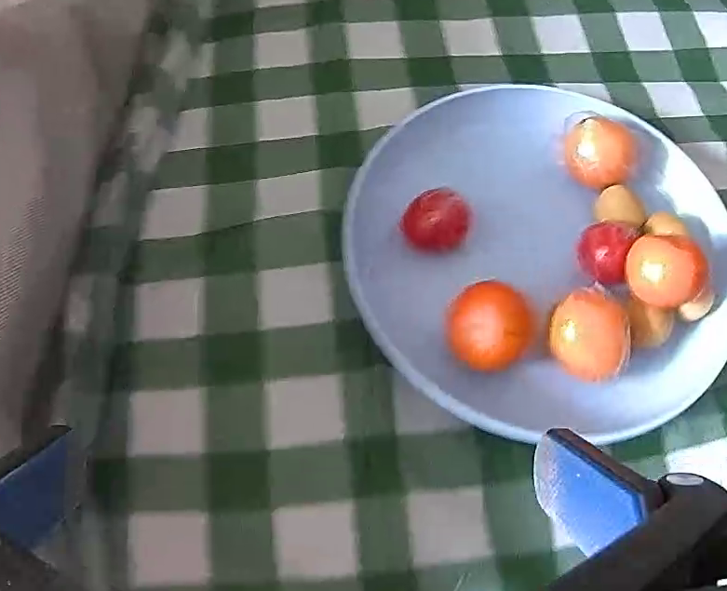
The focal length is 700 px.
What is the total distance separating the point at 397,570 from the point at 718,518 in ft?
0.67

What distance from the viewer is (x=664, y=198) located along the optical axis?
0.34 meters

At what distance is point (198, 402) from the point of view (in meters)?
0.30

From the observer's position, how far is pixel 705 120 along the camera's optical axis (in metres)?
0.38

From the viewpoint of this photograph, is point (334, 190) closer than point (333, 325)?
No

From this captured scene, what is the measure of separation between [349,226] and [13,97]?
16.0 cm

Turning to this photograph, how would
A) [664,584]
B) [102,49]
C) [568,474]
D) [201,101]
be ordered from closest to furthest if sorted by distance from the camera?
[664,584] < [568,474] < [102,49] < [201,101]

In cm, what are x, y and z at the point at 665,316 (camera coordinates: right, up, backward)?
(14.1, -1.1, -30.3)

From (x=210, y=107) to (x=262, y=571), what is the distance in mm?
261

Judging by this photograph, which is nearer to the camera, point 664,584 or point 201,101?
point 664,584

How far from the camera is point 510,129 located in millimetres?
362

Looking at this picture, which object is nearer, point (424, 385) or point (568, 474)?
point (568, 474)

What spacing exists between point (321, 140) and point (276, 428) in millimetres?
164

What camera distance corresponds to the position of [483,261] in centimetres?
33.2

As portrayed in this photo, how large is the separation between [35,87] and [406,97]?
21.0cm

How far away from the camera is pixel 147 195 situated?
35.8 centimetres

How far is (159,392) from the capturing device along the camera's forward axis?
1.000 ft

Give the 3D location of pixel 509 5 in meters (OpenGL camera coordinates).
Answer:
(0.100, 0.192, -0.428)

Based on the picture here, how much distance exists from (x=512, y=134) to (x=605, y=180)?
57 mm

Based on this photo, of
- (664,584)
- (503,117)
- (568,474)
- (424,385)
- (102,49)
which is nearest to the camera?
(664,584)

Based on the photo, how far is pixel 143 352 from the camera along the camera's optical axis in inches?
12.39

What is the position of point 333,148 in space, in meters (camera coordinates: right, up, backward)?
(-0.016, 0.080, -0.373)

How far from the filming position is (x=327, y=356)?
314mm
